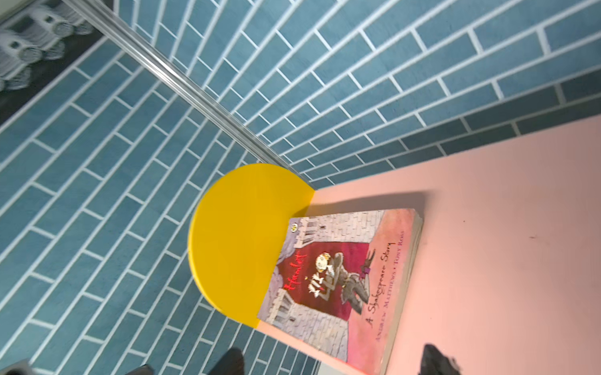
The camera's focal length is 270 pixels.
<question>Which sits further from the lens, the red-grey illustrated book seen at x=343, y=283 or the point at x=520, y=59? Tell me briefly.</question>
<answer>The farther one is the point at x=520, y=59.</answer>
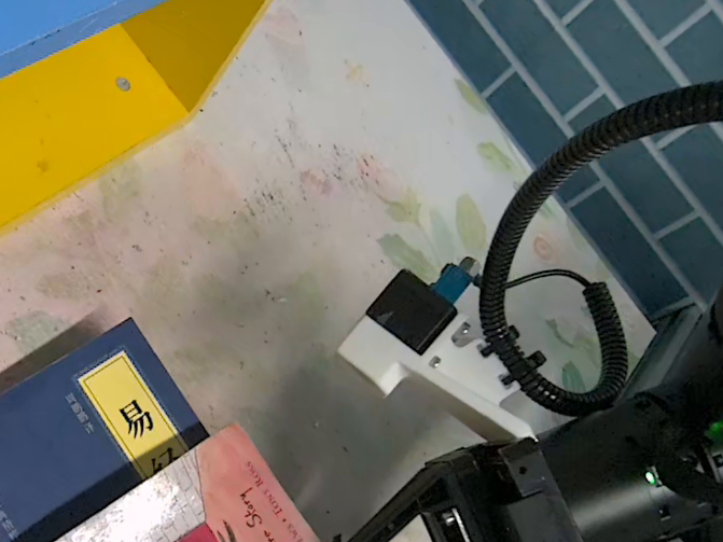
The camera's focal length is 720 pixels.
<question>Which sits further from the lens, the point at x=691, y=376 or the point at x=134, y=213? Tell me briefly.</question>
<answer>The farther one is the point at x=134, y=213.</answer>
